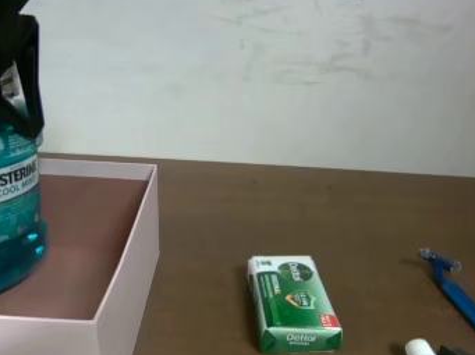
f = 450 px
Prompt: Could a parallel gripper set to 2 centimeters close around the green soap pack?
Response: no

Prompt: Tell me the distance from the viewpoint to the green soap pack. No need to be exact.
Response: roughly 32 centimeters

